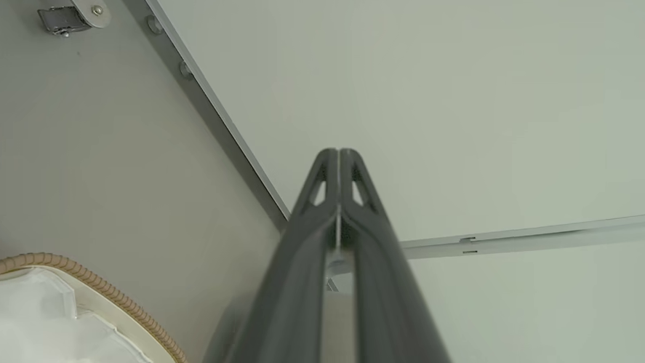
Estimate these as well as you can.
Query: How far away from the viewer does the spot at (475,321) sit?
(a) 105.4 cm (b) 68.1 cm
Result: (a) 105.4 cm
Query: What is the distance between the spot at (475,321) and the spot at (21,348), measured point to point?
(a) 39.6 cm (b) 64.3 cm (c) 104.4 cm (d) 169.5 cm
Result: (c) 104.4 cm
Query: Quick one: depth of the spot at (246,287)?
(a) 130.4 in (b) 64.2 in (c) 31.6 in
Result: (c) 31.6 in
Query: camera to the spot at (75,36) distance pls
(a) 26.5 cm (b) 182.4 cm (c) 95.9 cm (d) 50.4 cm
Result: (d) 50.4 cm
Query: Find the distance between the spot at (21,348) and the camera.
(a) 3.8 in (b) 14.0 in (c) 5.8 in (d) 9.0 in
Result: (b) 14.0 in
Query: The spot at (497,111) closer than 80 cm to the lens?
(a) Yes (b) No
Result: (a) Yes
